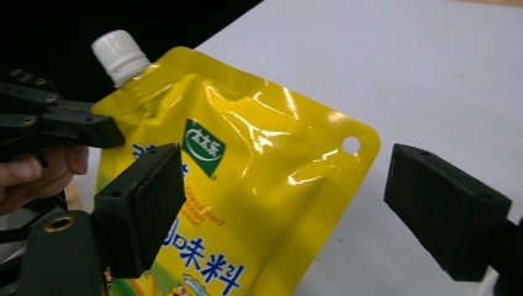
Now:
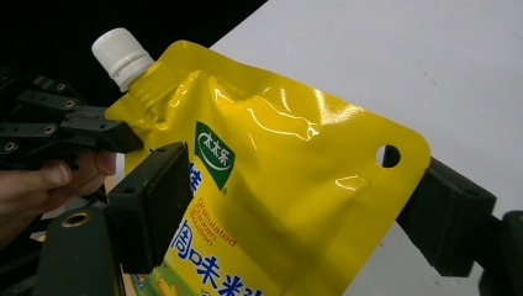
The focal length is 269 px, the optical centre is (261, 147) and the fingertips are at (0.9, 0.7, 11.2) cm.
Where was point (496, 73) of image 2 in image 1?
[435, 94]
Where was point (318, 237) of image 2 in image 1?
[294, 214]
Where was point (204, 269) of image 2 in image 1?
[188, 252]
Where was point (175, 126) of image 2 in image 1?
[166, 122]
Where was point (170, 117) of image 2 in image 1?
[162, 114]
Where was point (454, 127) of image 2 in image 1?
[403, 138]
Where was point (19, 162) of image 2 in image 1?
out of view
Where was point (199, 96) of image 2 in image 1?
[192, 97]
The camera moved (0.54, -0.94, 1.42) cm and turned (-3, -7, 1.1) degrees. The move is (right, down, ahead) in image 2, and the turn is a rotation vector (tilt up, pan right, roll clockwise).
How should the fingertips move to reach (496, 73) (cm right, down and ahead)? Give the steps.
Same point in image 1: (435, 94)
Lens distortion: small
Corrected for the turn = (435, 94) rotated by (3, 7, -1.1) degrees = (487, 69)
Disparity in x = 487 - 496 = -9 px, too small to triangulate
Depth ~ 21.8 cm
Right of the camera ~ 19.3 cm
Down from the camera ~ -6.1 cm
From the fingertips = (right, down, depth) - fingertips = (19.3, -6.1, 21.8) - (0.9, 0.7, 11.2) = (18.4, -6.8, 10.6) cm
Would closing now pinch that exact spot? no
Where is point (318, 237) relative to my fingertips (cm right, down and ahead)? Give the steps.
Same point in image 1: (294, 214)
Lens distortion: small
Corrected for the turn = (294, 214) rotated by (3, 7, -1.1) degrees = (329, 200)
Disparity in y = 200 - 237 = -37 px
Pixels from centre = 200 - 147 = 53 px
Depth = (focal length * move down - pixels from centre * move ahead) / disparity = (269 * (-0.94) - 53 * 1.42) / (-37) = (-252.86 - 75.26) / (-37) = -328.12 / (-37) = 8.9 cm
Right of the camera = (x - centre x) * depth / focal length = (318 - 261) * 8.9 / 269 = 1.9 cm
Down from the camera = (y - centre y) * depth / focal length = (237 - 147) * 8.9 / 269 = 3.0 cm
From the fingertips = (right, down, depth) - fingertips = (1.9, 3.0, 8.9) - (0.9, 0.7, 11.2) = (1.0, 2.3, -2.3) cm
Would closing now pinch that exact spot? maybe
